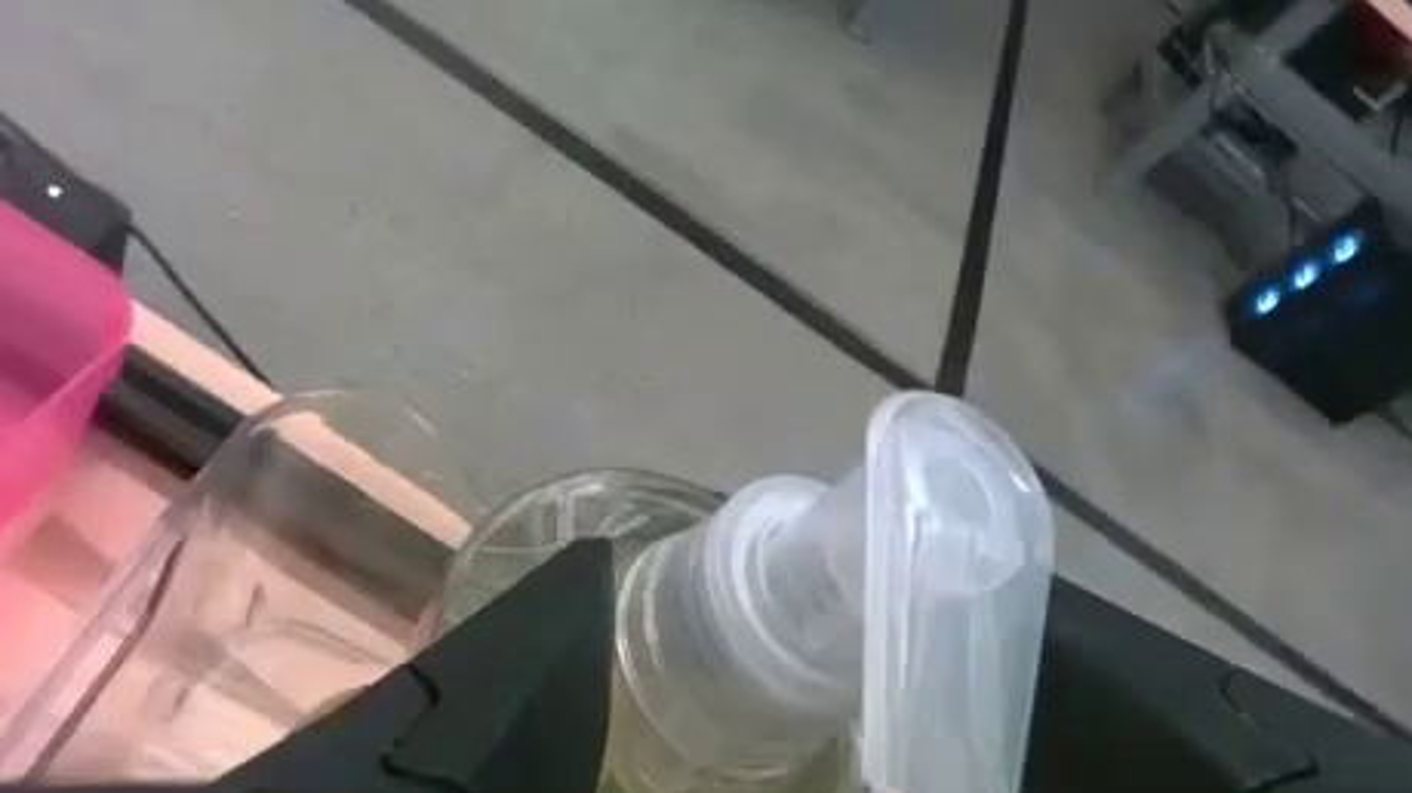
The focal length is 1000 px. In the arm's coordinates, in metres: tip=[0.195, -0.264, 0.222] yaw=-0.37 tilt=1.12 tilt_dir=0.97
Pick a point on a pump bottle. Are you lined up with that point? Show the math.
Pump bottle: at (752, 745)
Where the gripper would land if it went straight down: (787, 576)
Gap right in the image ≈ -0.004 m
Gap up in the image ≈ -0.019 m
Image right, in the arm's axes = (cos(yaw), sin(yaw)) = (cos(-0.37), sin(-0.37)) = (0.932, -0.362)
Image up, in the arm's axes = (-sin(yaw), cos(yaw)) = (0.362, 0.932)
Move = gap right × image right + gap up × image up = -0.004 × (0.932, -0.362) + (-0.019) × (0.362, 0.932) = (-0.011, -0.016) m
Goal = tip + move = (0.195, -0.264) + (-0.011, -0.016) = (0.184, -0.280) m
Length of the move = √((-0.011)² + (-0.016)²) = 0.019 m
Lined up (within 0.02 m)? 0.019 < 0.02, so yes
